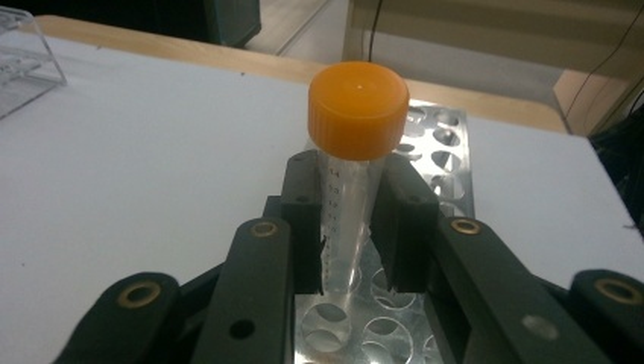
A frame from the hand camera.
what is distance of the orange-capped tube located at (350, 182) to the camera approx. 70 millimetres
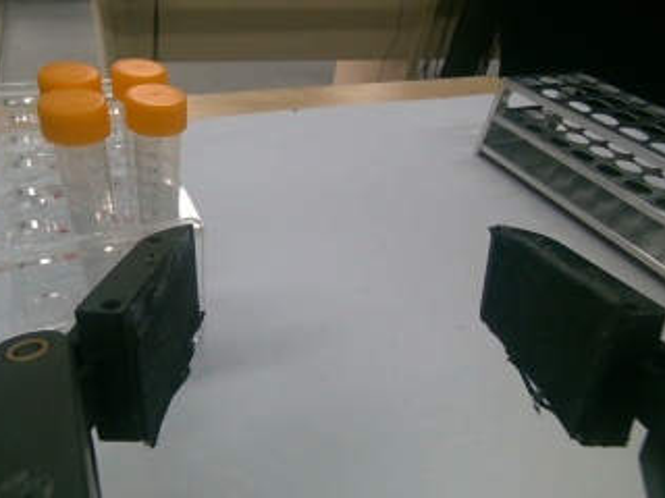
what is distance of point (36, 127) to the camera approx. 214 millimetres
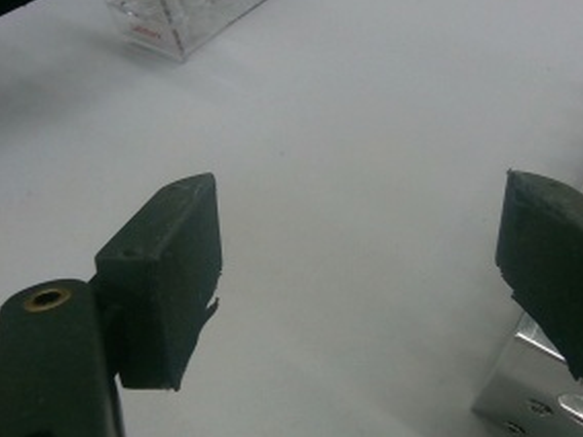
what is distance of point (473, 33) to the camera approx. 334 millimetres
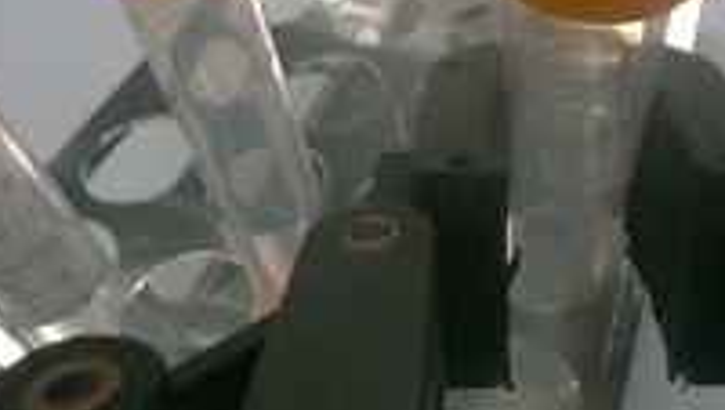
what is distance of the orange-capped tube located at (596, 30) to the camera approx. 60 millimetres
